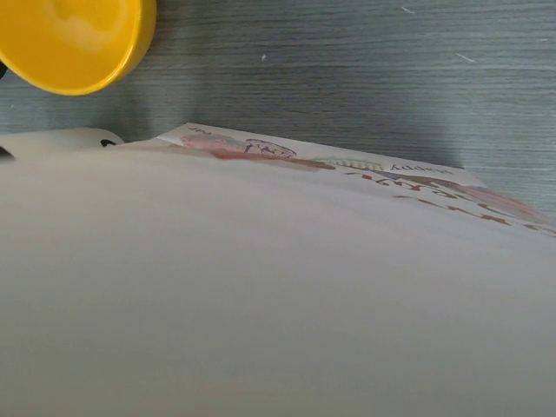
What's the camera depth reading for the point at (x=216, y=71)? Answer in m.

0.244 meters

Check if the point at (x=57, y=97) is closer to camera than the point at (x=478, y=66). Answer yes or no.

No

Quick one: depth of the point at (x=322, y=60)? Answer in m.

0.229 meters

